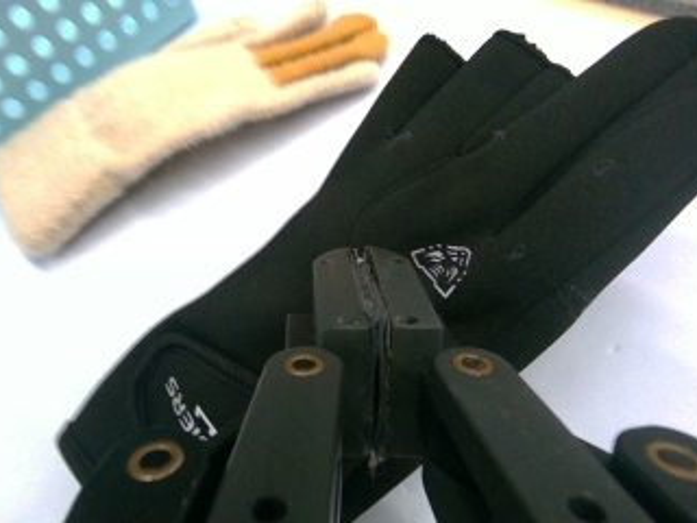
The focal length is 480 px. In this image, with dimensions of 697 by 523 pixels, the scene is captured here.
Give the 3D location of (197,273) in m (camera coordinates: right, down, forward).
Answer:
(-0.062, 0.005, 0.189)

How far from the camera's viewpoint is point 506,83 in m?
0.144

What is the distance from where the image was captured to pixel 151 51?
26.7 cm

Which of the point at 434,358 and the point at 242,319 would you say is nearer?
the point at 434,358

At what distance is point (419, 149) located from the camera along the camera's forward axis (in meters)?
0.149

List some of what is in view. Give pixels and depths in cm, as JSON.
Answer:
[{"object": "cream fuzzy glove", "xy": [170, 120], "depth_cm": 19.5}, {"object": "black stretchy fabric glove", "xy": [510, 205], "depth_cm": 12.4}]

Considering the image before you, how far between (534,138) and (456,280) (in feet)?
0.135

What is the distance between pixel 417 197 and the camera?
0.438ft

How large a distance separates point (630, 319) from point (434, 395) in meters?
0.123

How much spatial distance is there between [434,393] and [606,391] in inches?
4.27

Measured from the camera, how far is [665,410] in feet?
0.490

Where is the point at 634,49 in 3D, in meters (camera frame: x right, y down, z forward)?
(0.069, -0.051, 0.118)

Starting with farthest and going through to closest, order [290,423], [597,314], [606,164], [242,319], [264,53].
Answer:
[264,53]
[597,314]
[242,319]
[606,164]
[290,423]

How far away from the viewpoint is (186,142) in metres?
0.194

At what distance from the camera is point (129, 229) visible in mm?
203

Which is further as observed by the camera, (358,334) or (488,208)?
(488,208)

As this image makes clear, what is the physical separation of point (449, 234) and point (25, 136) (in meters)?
0.209

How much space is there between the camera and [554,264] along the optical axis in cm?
11.3
